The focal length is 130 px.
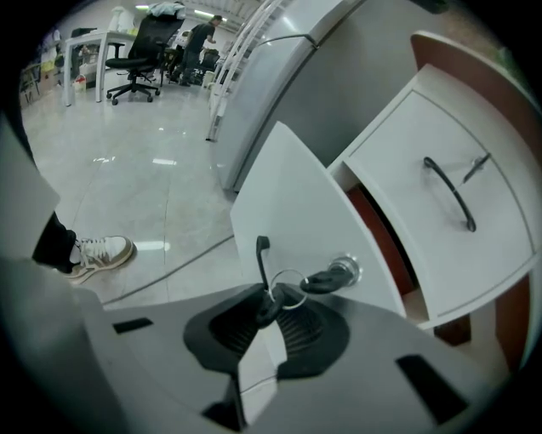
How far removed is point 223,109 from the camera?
0.689 m

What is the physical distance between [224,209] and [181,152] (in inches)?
19.32

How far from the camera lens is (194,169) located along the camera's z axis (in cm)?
63.1

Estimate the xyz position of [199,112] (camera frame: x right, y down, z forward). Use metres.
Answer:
(-0.796, -1.169, 1.121)

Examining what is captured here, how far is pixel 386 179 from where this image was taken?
0.148 metres

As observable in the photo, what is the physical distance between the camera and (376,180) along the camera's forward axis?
161 millimetres

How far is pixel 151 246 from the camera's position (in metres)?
0.343

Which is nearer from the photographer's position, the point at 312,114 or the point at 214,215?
the point at 312,114

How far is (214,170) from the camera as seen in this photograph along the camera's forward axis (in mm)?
702

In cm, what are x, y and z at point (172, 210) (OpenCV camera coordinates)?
(-39.7, -2.6, 45.1)

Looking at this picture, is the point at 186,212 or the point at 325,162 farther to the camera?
the point at 325,162

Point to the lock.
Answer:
[330,276]

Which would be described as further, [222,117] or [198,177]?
[222,117]

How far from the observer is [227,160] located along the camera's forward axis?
1.736 feet

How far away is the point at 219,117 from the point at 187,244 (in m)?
0.845

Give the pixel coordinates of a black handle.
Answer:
[264,242]

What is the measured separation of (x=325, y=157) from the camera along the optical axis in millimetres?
628

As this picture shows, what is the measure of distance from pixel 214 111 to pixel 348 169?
3.175 feet

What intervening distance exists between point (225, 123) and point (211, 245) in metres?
0.634
